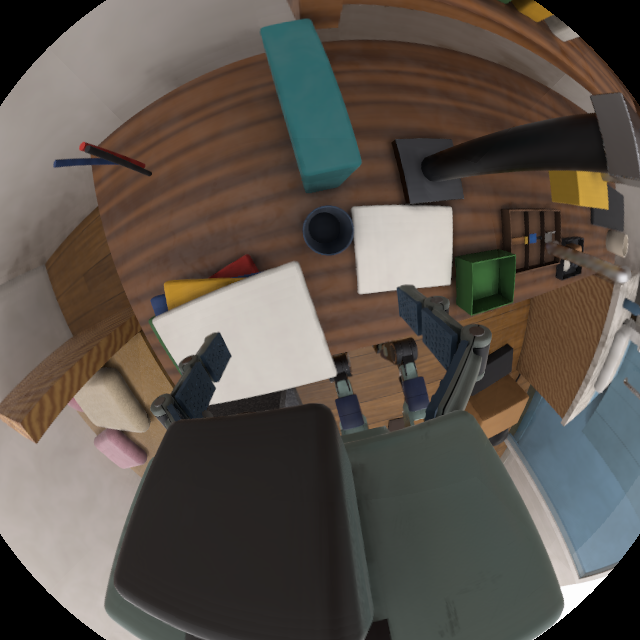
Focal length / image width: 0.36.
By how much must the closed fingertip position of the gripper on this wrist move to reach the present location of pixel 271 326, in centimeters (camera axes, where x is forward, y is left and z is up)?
(16.1, 6.2, -0.7)

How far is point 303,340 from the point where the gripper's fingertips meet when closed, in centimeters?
17.6

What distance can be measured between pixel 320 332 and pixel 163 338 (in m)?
0.27

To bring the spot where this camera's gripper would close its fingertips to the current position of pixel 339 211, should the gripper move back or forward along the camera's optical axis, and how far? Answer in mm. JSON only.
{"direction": "forward", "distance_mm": 120}

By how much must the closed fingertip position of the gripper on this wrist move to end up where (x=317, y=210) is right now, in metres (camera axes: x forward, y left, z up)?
(0.119, -0.005, 0.152)

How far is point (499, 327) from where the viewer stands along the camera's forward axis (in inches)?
54.59

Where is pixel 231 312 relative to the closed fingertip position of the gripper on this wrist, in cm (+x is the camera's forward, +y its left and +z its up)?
(14.8, 12.0, 1.4)

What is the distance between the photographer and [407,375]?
2.686 feet

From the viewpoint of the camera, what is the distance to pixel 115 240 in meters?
0.35

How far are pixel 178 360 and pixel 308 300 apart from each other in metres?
0.26

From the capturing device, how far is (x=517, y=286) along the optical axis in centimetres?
43.6

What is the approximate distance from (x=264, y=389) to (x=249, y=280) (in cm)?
19.3

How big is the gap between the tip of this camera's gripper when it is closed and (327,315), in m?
0.28

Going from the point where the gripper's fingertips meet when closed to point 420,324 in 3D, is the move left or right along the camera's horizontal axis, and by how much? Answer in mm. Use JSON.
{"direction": "right", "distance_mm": 73}

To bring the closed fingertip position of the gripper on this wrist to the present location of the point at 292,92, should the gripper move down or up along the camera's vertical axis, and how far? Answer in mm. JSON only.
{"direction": "up", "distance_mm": 223}

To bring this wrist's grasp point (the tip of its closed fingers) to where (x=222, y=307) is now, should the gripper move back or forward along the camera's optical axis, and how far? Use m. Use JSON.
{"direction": "forward", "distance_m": 0.144}

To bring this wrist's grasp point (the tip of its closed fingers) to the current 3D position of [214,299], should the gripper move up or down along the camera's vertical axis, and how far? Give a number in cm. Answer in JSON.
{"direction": "up", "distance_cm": 3.2}

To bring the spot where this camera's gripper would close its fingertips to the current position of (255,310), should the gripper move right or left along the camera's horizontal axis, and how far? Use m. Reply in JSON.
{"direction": "left", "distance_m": 0.083}

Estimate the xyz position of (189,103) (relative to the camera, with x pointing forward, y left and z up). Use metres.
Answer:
(0.247, 0.245, 0.406)

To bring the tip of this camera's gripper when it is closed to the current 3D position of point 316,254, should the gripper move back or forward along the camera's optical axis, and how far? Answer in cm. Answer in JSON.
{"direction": "forward", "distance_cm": 22.5}
